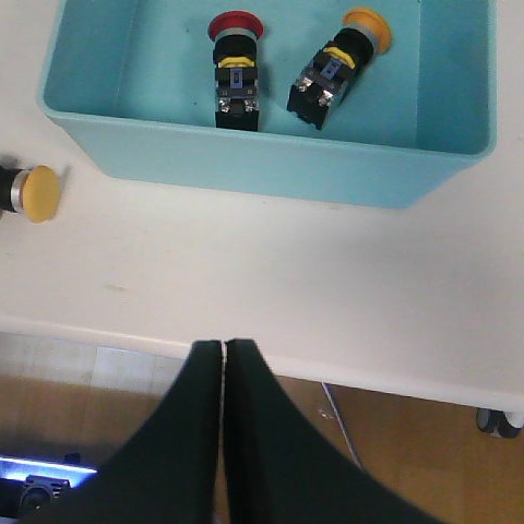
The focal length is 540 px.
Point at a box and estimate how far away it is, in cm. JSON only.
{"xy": [127, 84], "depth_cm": 40.4}
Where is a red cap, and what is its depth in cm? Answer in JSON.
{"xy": [230, 19], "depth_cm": 37.2}
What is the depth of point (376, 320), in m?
0.359
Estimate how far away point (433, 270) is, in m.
0.366
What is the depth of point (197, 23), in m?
0.418
